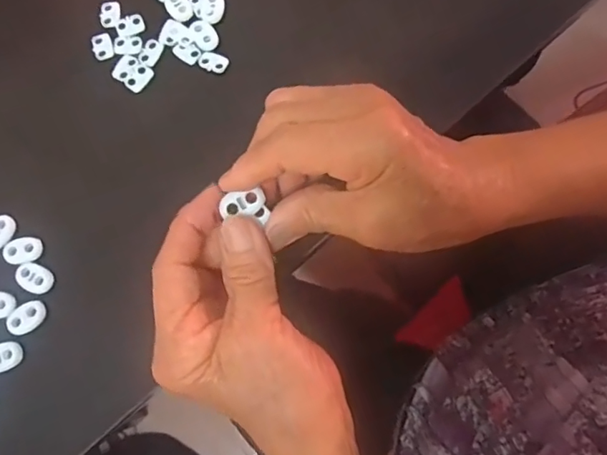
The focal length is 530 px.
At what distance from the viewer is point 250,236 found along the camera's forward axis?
0.245 metres

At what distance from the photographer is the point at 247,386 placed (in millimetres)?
224

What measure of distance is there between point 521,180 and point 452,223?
40mm

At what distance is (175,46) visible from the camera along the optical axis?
34.7 cm

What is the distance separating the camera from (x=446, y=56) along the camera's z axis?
0.342 m

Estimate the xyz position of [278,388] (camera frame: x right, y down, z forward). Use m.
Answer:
(-0.010, 0.066, 0.226)

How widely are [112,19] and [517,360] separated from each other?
0.350 meters

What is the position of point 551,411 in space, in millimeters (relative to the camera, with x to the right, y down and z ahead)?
(135, 99, 291)

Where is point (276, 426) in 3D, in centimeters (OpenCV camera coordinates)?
(-1.1, 8.3, 22.9)

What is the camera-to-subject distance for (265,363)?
0.225 meters

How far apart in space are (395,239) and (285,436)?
96 millimetres

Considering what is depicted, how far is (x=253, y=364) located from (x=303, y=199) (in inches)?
2.96

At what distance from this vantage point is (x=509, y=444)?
11.67 inches

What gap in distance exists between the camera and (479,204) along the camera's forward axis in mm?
231

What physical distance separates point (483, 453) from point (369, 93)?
225 mm

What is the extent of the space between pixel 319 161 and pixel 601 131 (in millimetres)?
140

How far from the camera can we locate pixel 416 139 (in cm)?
21.2

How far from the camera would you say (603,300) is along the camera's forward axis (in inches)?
13.94
